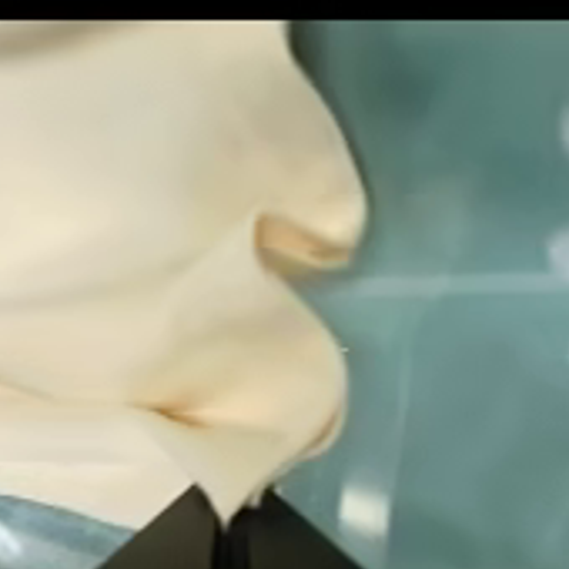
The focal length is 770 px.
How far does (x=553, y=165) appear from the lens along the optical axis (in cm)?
15.0

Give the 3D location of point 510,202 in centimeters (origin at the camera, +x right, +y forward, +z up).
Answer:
(4.4, 15.8, 1.6)

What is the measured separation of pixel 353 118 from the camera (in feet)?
0.531

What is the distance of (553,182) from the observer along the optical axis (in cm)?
15.2

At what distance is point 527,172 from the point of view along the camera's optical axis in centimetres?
15.3

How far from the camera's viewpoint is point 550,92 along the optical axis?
14.2 cm

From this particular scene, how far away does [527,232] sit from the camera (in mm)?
160

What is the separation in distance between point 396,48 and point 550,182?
0.126 ft

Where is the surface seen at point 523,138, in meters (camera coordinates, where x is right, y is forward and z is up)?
(0.044, 0.149, 0.027)

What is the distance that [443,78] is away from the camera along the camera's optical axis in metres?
0.149

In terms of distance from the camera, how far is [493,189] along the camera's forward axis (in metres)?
0.158

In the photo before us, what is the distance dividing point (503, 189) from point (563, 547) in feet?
0.345

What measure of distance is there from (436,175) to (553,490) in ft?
0.295

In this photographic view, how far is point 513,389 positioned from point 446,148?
6.2cm

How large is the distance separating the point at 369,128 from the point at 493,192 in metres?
0.028

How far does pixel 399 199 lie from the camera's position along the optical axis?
16.8 cm

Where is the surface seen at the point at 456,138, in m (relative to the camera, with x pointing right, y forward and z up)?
(0.033, 0.155, 0.028)
